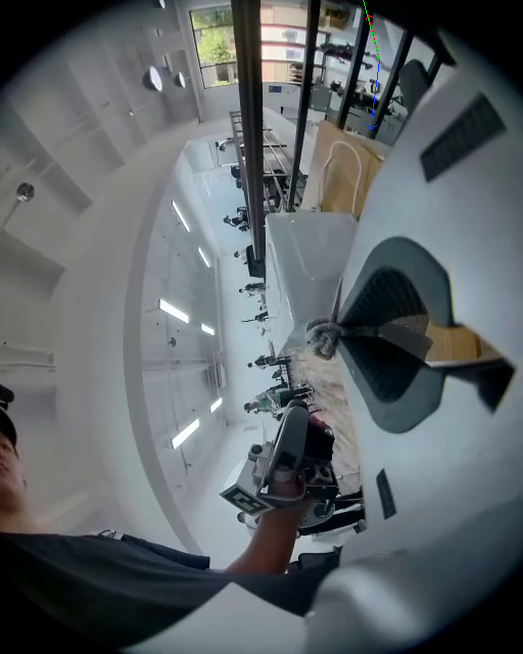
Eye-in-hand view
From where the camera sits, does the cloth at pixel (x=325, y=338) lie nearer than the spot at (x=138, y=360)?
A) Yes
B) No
A
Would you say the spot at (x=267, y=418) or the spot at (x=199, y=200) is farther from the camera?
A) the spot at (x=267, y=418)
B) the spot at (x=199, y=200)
A
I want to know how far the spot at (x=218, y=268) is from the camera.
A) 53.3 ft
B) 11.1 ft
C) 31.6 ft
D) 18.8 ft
D
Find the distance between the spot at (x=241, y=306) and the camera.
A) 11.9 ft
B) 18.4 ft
B
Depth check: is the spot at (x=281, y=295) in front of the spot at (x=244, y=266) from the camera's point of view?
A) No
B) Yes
B
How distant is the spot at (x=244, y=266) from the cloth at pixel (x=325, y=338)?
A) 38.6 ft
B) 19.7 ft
B
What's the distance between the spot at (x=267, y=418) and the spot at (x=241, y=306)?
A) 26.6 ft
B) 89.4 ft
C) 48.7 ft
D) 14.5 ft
D
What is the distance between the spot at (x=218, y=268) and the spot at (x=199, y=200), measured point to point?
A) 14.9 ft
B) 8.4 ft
B
